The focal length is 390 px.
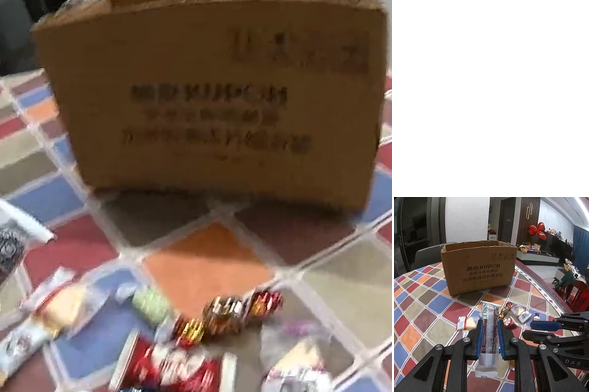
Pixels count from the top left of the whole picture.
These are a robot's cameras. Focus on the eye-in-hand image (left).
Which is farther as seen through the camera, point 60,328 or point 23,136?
point 23,136

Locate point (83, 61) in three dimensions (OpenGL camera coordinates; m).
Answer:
(-0.072, 0.096, -0.252)

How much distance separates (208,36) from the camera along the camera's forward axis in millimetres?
223

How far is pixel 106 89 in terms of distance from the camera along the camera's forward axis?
263 mm

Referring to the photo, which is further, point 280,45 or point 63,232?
point 63,232

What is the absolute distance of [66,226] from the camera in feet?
1.00

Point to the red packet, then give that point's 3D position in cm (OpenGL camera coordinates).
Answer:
(174, 369), at (-0.9, -8.5, -17.9)

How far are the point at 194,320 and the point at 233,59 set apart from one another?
15.7cm

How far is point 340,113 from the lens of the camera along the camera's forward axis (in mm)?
231

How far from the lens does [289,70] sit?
224 mm

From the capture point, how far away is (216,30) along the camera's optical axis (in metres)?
0.22

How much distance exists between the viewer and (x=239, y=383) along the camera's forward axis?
0.619 feet

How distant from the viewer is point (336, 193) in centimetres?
26.7

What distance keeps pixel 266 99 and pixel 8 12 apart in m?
1.69

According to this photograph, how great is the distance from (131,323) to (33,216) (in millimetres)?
154

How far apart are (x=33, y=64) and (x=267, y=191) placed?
1693 mm

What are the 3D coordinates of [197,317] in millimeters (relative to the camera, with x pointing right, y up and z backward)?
(2, -71, -224)

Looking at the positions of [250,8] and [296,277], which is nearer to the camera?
[250,8]
